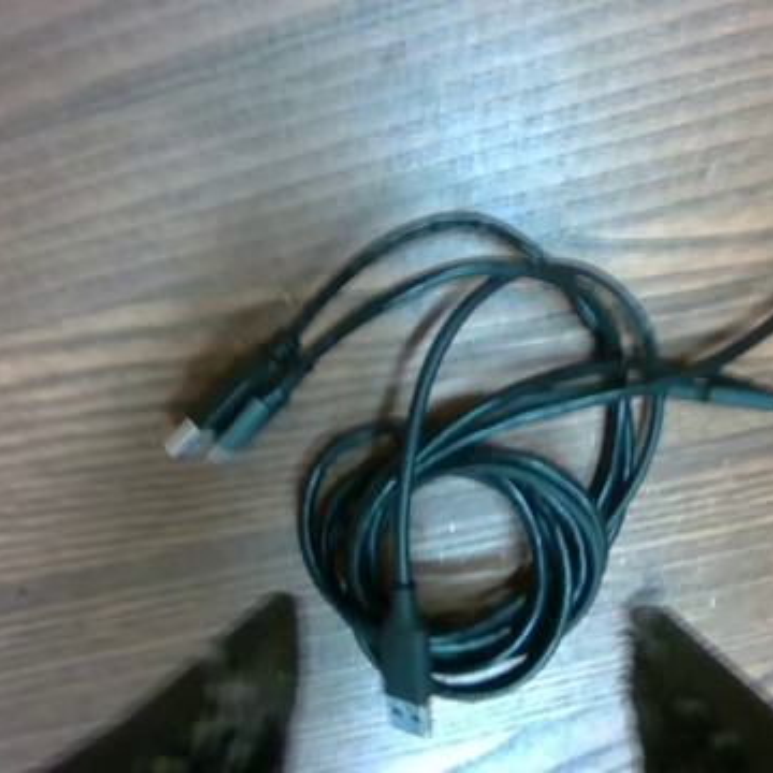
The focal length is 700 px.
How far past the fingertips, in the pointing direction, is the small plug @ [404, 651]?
0.077 metres
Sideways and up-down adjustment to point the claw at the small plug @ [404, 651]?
0.020 metres left / 0.086 metres down
